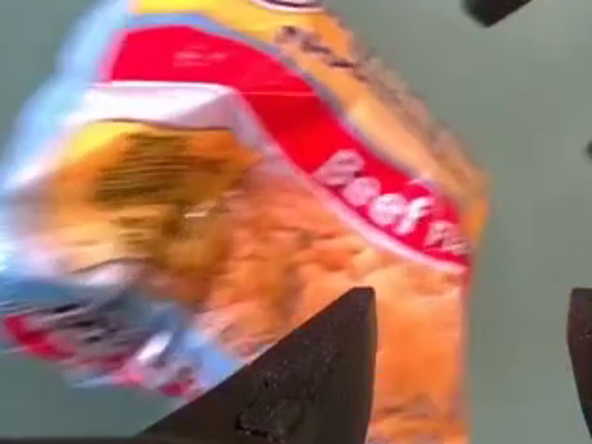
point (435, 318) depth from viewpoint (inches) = 5.3
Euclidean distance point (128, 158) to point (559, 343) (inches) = 7.7
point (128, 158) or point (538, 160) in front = point (128, 158)
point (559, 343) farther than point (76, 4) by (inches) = 3.0
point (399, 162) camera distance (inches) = 5.3
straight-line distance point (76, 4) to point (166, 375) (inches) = 3.8
